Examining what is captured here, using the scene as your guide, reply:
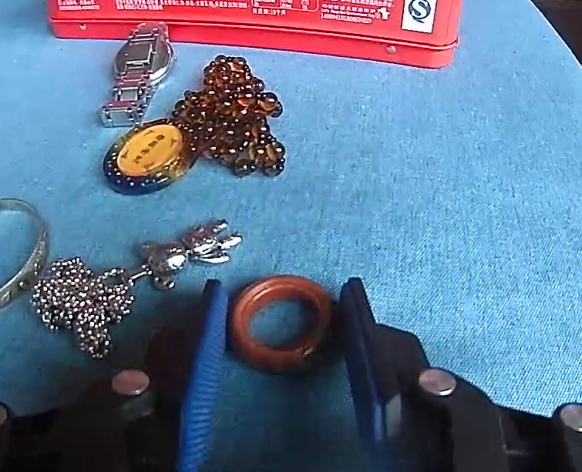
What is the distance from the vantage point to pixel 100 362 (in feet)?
0.38

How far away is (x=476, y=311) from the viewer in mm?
128

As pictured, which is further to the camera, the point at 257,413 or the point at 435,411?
the point at 257,413

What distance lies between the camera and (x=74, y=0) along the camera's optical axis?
23.2 centimetres

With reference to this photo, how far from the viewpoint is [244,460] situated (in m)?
0.10

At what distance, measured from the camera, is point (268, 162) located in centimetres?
16.0

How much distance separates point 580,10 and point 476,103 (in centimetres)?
137.3

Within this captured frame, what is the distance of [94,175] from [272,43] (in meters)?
0.12

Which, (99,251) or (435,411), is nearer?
(435,411)

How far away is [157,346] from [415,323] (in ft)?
0.23

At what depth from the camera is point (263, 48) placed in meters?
0.23

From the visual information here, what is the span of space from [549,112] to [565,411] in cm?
17.6

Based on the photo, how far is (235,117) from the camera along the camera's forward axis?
0.532 feet

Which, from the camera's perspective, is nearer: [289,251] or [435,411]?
[435,411]

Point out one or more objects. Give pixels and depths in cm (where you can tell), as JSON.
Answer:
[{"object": "charm", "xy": [121, 287], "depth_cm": 12.8}, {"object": "brown wooden ring", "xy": [280, 325]}, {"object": "blue cloth-covered table", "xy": [476, 215], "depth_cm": 15.4}, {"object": "silver watch", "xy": [139, 72], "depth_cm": 20.2}, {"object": "yellow pendant", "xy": [151, 155], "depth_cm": 16.3}]

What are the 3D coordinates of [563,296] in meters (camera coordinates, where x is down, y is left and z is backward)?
(0.021, -0.085, -0.130)

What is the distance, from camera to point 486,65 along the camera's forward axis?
228 millimetres

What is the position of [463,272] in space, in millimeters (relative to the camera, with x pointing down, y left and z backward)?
(12, -52, -137)
